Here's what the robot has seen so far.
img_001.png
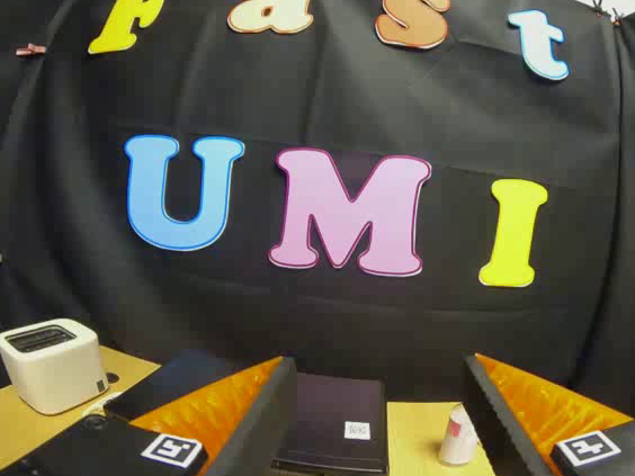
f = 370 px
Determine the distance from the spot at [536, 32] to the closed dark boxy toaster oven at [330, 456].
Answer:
around 1.243 m
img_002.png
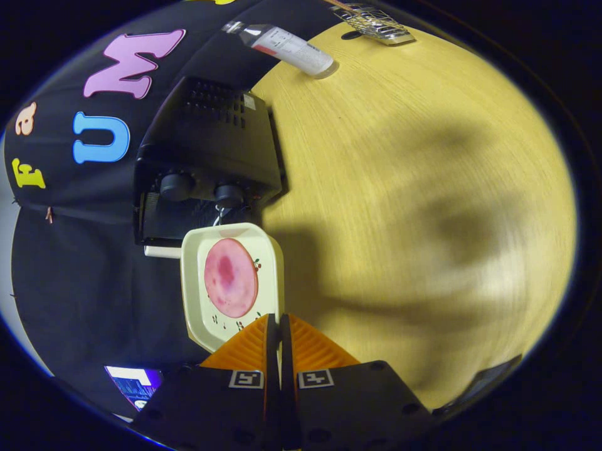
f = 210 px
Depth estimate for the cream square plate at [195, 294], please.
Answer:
around 0.209 m
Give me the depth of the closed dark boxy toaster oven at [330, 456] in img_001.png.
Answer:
around 0.332 m
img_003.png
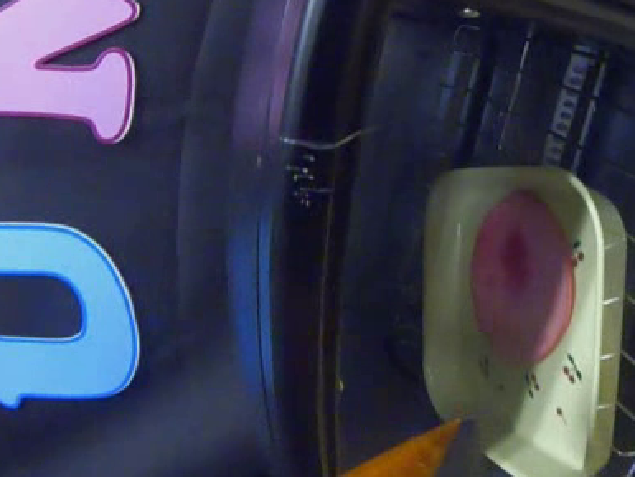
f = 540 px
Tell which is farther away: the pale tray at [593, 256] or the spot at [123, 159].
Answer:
the spot at [123, 159]
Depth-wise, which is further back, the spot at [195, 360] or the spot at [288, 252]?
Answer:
the spot at [195, 360]
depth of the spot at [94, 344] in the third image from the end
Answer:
around 0.631 m
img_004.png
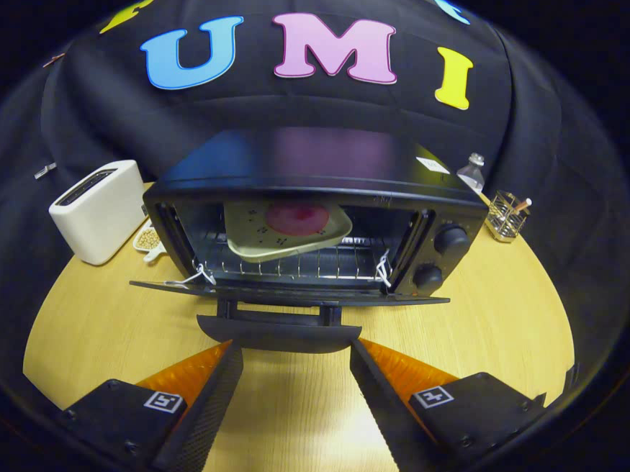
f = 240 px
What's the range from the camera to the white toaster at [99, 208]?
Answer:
around 0.277 m
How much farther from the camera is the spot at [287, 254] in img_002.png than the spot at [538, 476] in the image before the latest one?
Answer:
0.098 m
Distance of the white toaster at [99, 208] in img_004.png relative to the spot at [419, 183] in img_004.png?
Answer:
around 0.463 m
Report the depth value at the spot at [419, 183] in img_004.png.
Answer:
around 0.175 m
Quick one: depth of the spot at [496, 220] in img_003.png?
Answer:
around 0.232 m
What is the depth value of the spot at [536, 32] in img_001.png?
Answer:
around 0.786 m
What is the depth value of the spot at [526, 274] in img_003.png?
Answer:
around 0.211 m
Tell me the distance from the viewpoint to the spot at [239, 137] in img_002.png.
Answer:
around 0.234 m
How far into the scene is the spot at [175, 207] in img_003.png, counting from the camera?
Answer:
around 0.713 m
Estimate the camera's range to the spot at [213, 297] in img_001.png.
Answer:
around 0.897 m
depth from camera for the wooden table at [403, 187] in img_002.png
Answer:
around 0.163 m
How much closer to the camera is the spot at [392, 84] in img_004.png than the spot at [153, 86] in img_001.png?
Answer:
0.314 m
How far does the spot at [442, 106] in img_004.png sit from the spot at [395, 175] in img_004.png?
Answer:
around 0.745 m
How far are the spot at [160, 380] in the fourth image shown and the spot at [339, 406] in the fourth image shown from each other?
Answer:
around 0.203 m
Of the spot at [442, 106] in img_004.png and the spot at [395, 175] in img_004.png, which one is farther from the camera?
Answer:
the spot at [442, 106] in img_004.png
